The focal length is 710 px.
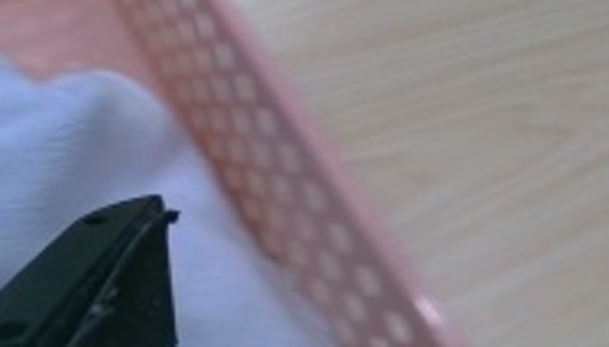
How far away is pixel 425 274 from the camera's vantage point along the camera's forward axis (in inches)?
10.75

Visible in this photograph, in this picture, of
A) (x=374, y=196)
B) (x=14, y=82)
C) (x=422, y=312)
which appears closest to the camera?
(x=422, y=312)

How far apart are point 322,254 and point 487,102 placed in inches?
6.10

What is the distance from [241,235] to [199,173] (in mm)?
27

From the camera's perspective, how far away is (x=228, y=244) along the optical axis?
231 millimetres

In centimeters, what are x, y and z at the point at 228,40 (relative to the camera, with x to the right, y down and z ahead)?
(-2.4, -4.3, 23.2)

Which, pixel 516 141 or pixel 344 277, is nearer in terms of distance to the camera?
pixel 344 277

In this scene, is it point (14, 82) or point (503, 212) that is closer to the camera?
point (14, 82)

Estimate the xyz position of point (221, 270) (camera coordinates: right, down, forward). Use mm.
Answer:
(-25, 30, 221)

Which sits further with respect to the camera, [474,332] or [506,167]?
[506,167]

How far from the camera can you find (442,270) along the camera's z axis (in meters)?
0.276

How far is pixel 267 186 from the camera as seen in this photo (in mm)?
242

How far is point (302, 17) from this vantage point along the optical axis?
1.161 ft

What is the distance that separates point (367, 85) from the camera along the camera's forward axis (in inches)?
13.04

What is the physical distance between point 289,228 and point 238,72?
5.4 centimetres

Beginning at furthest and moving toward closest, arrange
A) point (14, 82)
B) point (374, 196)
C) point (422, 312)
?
point (374, 196)
point (14, 82)
point (422, 312)

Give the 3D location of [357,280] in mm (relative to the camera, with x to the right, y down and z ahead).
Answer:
(16, 31, 204)

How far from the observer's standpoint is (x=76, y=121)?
0.229 m

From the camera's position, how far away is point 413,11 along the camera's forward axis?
0.368 meters

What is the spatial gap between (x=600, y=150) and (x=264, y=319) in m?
0.198

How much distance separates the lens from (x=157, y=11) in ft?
0.934

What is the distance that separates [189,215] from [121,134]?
35mm

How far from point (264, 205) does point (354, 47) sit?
0.418 feet
